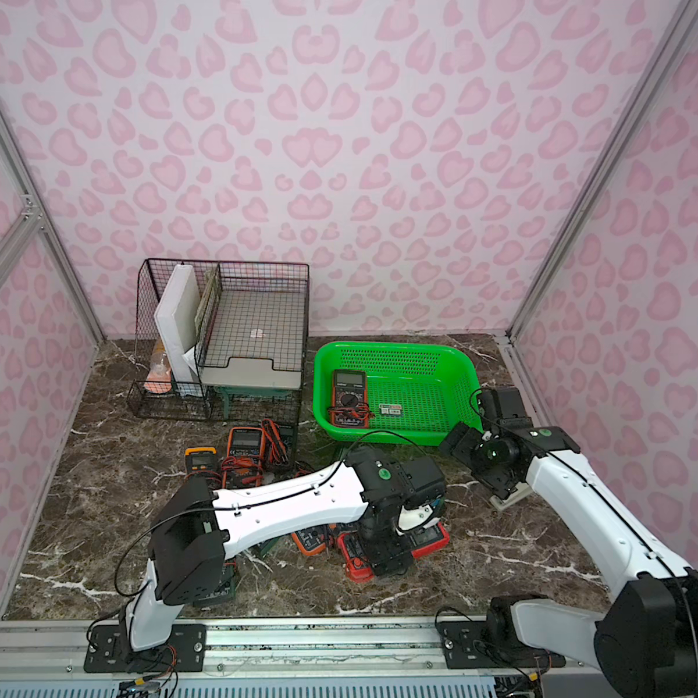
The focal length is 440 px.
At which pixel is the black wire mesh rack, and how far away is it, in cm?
(216, 339), 106.4 cm
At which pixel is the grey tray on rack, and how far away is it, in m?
(248, 332), 1.081 m
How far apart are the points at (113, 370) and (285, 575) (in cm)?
69.6
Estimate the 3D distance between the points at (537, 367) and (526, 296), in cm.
19.4
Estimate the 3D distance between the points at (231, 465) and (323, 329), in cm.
51.7
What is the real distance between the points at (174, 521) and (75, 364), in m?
0.84
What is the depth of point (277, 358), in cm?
90.1
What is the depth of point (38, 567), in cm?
84.4
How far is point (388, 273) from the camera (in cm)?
112.6
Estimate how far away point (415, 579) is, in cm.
82.4
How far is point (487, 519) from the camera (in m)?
0.90
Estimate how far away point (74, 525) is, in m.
0.90
